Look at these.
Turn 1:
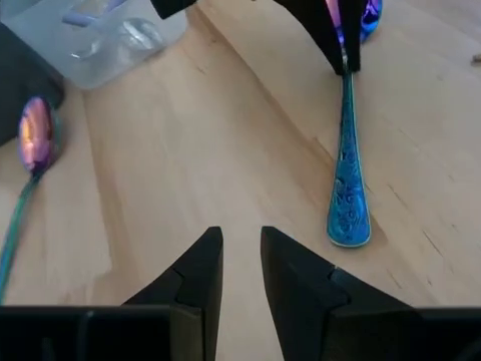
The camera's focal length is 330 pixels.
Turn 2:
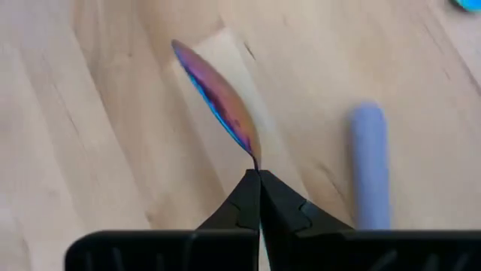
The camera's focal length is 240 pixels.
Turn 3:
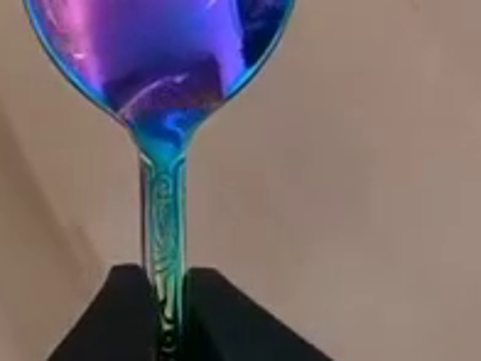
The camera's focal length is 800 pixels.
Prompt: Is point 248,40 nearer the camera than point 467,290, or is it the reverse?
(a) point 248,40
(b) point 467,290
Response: (a)

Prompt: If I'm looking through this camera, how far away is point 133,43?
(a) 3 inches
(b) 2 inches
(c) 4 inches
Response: (c)

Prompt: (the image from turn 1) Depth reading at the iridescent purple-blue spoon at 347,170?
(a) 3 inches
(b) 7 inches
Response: (b)

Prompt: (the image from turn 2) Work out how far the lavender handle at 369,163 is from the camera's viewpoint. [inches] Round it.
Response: 5 inches

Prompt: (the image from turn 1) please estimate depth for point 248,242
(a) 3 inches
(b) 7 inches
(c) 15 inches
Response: (b)

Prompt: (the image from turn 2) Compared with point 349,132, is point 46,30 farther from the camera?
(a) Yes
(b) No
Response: (a)

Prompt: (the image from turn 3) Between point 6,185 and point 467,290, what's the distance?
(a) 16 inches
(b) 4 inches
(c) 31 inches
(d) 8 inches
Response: (b)

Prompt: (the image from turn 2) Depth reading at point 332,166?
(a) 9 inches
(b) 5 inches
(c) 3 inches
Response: (b)

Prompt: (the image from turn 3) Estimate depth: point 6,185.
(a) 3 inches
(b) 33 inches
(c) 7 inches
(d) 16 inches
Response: (c)

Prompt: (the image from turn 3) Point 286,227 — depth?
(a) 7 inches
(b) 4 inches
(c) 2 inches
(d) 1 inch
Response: (a)

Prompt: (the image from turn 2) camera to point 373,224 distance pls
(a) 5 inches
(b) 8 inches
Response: (a)

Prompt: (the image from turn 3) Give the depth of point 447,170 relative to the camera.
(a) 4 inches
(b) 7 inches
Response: (b)

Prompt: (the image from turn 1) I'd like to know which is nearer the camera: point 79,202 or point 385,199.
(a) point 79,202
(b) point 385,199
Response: (b)

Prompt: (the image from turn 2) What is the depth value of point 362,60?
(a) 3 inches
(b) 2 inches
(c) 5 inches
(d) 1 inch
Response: (c)

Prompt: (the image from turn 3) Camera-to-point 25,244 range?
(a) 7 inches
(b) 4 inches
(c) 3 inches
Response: (a)

